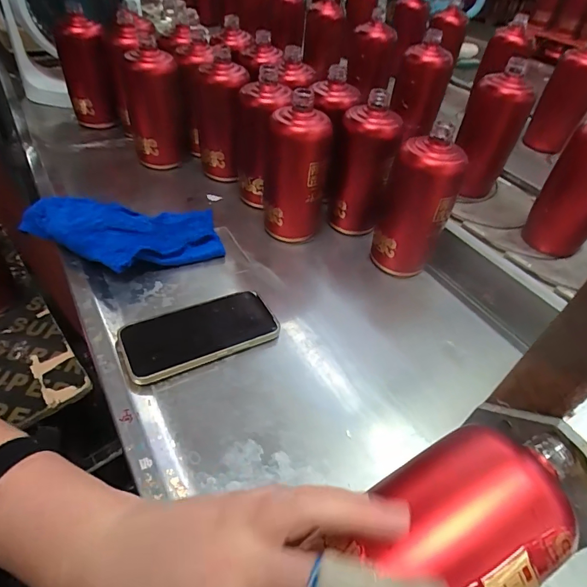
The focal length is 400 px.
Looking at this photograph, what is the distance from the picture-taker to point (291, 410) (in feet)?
1.250

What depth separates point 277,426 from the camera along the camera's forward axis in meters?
0.368

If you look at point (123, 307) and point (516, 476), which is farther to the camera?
point (123, 307)

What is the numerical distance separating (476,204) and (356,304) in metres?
0.295

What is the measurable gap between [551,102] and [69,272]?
34.37 inches

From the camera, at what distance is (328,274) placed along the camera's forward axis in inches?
20.71

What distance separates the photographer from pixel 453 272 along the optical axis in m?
0.563

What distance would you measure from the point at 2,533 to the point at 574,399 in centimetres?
33.4

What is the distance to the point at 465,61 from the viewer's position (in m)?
1.295

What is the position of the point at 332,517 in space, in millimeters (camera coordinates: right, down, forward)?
(19, 107, 194)

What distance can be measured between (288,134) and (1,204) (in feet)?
3.463

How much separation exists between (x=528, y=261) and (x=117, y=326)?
51.8 centimetres

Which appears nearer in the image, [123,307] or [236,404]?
[236,404]

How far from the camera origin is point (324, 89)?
0.552 metres

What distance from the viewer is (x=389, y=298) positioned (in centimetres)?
51.5

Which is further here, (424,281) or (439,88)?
(439,88)

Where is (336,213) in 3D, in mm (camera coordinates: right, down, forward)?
(60, -112, 566)

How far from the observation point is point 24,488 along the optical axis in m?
0.233

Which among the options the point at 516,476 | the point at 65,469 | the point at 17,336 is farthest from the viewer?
the point at 17,336

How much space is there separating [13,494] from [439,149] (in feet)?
1.566

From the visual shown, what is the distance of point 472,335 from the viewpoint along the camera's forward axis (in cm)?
48.6

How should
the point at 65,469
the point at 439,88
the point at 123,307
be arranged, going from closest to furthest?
the point at 65,469 < the point at 123,307 < the point at 439,88

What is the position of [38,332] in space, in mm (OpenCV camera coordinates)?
(-379, 58, 602)
